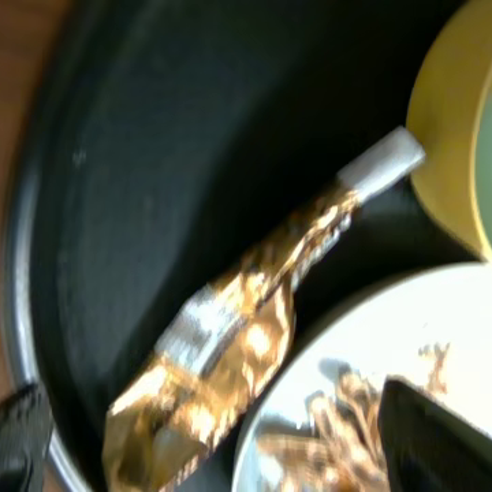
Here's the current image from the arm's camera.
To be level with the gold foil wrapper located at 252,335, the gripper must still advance 50 mm.
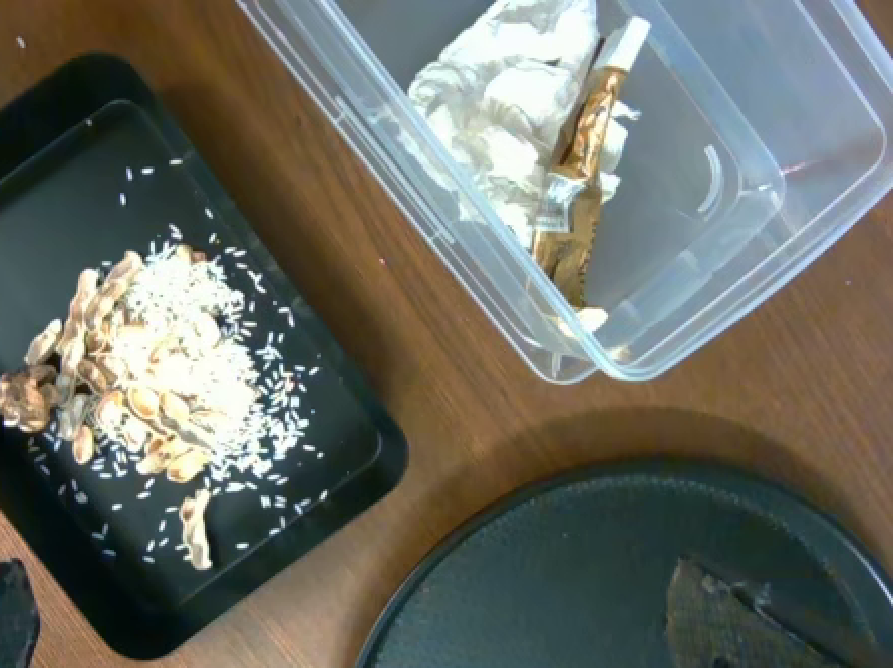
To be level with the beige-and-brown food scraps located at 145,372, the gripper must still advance 250 mm.
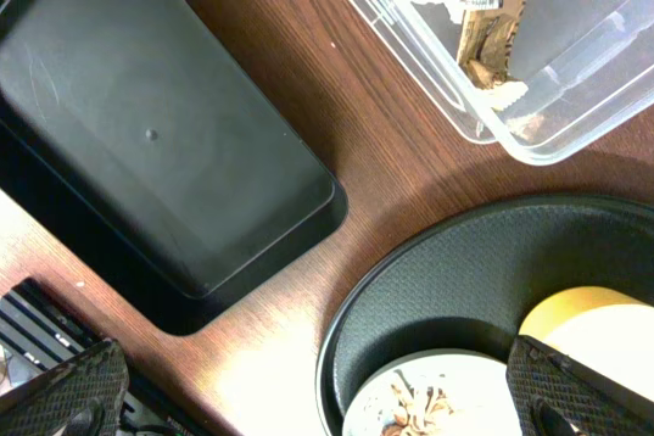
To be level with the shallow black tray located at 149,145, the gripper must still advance 224 mm.
